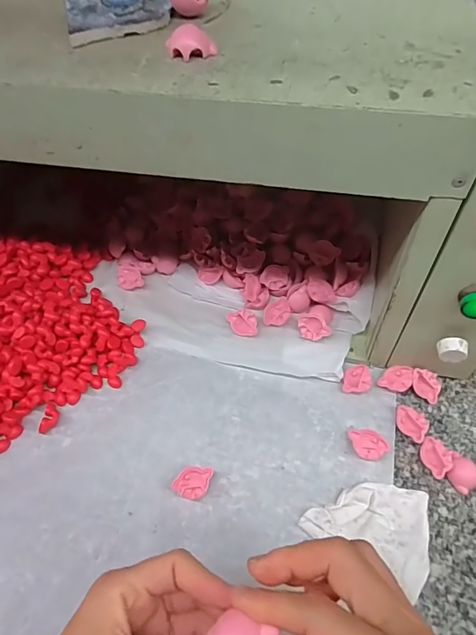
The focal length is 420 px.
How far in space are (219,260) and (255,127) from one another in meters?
0.26

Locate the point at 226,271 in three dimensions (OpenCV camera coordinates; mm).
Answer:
(-14, -56, 507)

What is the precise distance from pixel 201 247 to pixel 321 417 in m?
0.24

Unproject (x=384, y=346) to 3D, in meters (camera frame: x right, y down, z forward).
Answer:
(0.151, 0.030, 0.436)

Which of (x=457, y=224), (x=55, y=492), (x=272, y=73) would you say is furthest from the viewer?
(x=55, y=492)

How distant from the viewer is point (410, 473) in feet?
1.32

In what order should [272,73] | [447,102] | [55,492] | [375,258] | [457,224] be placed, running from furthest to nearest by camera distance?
[375,258] > [55,492] > [457,224] > [272,73] > [447,102]

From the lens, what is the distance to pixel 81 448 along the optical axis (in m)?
0.42

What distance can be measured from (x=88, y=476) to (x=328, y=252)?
0.35m

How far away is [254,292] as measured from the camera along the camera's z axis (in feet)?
1.59

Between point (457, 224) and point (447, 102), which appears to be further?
point (457, 224)

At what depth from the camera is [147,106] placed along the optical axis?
0.27 metres

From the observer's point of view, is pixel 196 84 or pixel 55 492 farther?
pixel 55 492

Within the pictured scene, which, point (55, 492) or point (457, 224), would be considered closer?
point (457, 224)

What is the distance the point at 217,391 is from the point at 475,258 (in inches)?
10.76

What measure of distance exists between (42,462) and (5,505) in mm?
46

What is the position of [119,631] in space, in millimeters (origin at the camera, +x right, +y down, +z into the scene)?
(-56, 150, 202)

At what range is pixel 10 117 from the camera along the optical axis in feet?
0.96

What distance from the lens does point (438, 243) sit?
1.027 ft

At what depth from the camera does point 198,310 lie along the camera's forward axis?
0.50 m

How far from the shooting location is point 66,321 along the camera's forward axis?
0.48 meters

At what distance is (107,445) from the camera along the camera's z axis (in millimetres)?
425

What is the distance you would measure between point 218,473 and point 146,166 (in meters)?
0.28
